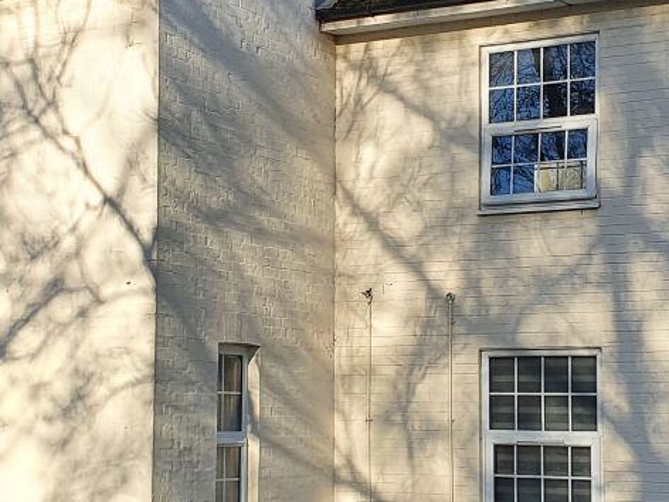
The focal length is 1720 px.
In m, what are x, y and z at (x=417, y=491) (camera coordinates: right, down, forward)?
(0.76, 2.21, 15.94)

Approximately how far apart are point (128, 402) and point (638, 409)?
4422 millimetres

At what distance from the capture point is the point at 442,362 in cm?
1594

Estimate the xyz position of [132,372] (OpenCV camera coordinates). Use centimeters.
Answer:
(-163, 98, 1386)

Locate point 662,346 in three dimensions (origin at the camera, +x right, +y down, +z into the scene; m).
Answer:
(2.82, 0.82, 14.85)

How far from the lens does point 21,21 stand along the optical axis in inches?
585

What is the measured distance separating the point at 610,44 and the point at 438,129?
185 centimetres

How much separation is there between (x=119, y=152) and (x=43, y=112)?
96 centimetres

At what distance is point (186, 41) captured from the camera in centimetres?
1450

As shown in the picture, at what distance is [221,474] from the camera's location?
48.8ft

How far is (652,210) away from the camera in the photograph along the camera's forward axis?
15.0 meters

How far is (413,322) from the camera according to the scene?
636 inches

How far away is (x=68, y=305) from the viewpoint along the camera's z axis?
14.3 metres

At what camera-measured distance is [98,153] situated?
14.3 metres

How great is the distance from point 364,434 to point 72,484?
327cm

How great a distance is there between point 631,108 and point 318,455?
4.31 m

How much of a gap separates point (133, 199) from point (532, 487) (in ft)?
14.7

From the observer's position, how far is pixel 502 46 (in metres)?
15.9
